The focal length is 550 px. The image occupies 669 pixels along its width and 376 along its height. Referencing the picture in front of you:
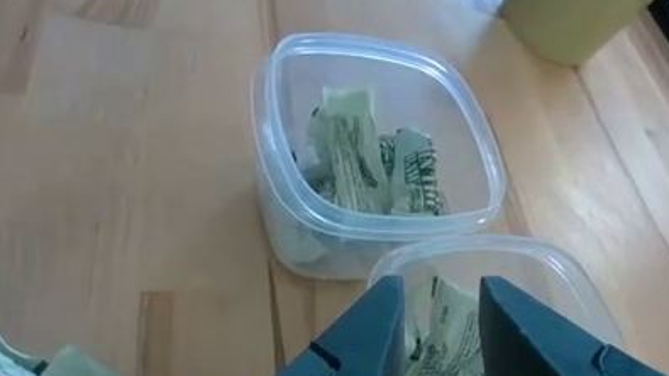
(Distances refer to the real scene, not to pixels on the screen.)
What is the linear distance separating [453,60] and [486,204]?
0.159 m

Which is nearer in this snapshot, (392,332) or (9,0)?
(392,332)

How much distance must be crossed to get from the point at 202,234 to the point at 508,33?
0.259m

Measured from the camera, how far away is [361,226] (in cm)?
16.3

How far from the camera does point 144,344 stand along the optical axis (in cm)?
18.1

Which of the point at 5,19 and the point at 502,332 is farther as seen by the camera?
the point at 5,19

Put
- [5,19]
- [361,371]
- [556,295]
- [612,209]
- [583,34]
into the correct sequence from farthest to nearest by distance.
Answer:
[583,34] → [612,209] → [5,19] → [556,295] → [361,371]

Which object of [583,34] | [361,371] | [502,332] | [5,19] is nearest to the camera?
[361,371]

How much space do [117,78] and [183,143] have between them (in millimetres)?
40

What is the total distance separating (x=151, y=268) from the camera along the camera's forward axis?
197 millimetres

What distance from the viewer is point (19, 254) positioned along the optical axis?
0.186 m

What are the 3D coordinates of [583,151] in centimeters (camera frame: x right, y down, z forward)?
(14.9, -2.2, 31.7)

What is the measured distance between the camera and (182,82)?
0.250m

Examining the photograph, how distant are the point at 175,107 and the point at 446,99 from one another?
113mm

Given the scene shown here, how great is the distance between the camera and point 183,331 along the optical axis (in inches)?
7.37

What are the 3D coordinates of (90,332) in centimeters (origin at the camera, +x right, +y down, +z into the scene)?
(-7.5, 4.5, 17.9)

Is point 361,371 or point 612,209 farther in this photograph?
point 612,209

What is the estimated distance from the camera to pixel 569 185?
0.295m

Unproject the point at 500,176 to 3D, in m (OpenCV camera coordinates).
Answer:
(0.060, -0.004, 0.196)

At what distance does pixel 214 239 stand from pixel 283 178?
0.055 metres

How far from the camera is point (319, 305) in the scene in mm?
207

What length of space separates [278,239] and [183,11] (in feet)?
0.444

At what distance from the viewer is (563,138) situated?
31.9 centimetres
